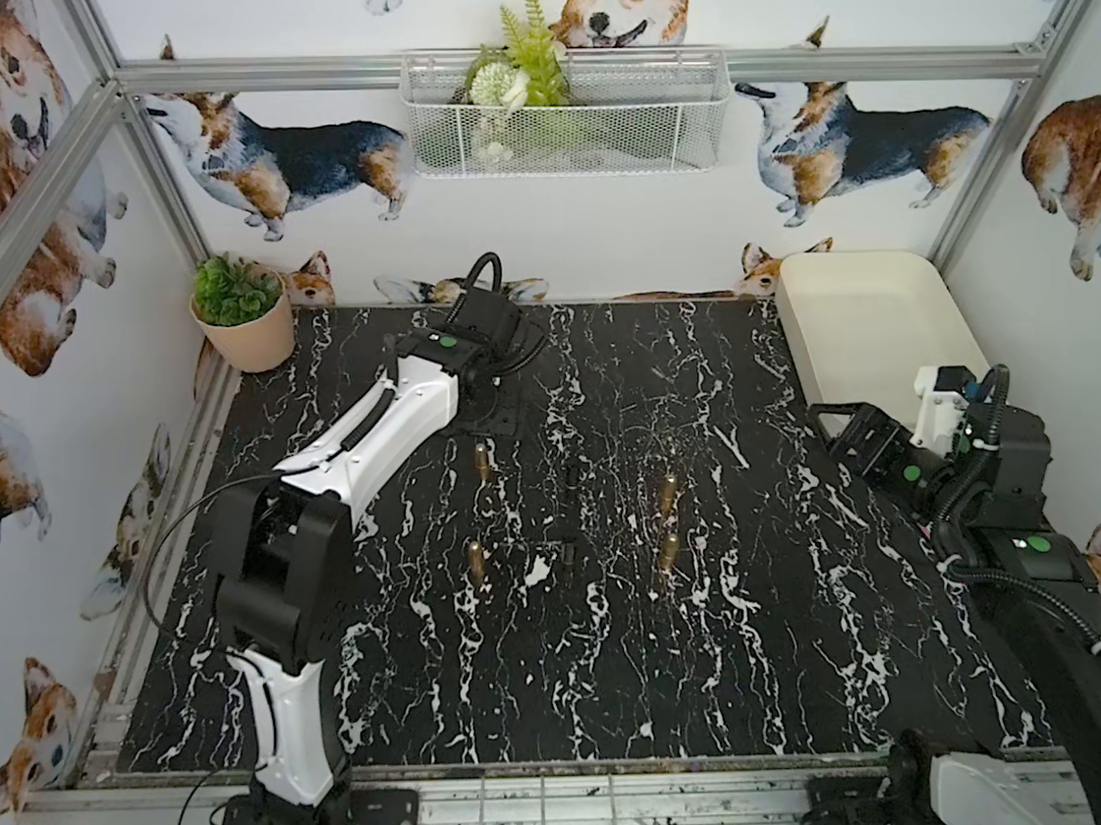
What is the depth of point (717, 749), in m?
0.806
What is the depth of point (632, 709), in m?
0.830
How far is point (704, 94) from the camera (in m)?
0.973
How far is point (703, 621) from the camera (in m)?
0.893
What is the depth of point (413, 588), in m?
0.925
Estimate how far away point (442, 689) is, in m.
0.841
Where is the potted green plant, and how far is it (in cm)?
(242, 304), 105.0 cm
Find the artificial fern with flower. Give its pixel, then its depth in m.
(527, 71), 0.831 m
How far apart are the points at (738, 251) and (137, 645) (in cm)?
102.3
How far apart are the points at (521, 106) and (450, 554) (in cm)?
56.2
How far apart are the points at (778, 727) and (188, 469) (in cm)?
86.2
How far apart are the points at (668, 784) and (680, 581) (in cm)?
22.9
